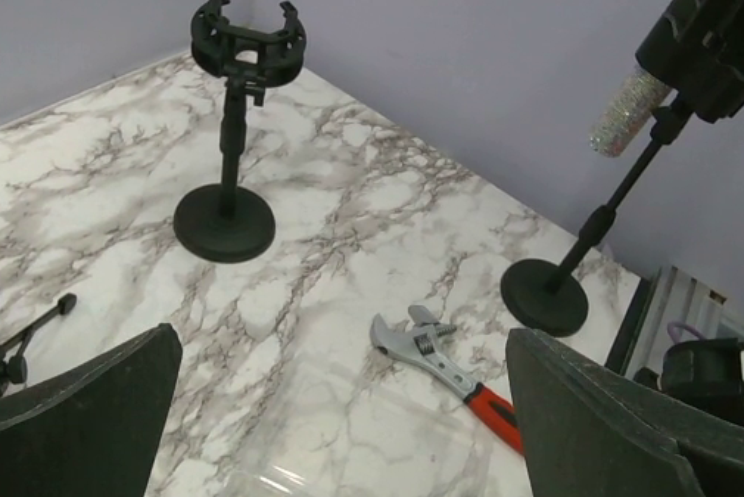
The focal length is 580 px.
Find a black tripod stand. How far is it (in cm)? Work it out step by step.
Pixel: (224, 221)
Edges: (228, 261), (249, 30)
Apparent size = sqrt((249 - 228)^2 + (261 - 30)^2) = 232 px
Real size: about 23.0 cm
Depth = focal length * real size / apparent size = 580 * 23.0 / 232 = 57.5 cm
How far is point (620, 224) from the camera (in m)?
0.802
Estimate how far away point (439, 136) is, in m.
0.875
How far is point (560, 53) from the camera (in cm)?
71.8
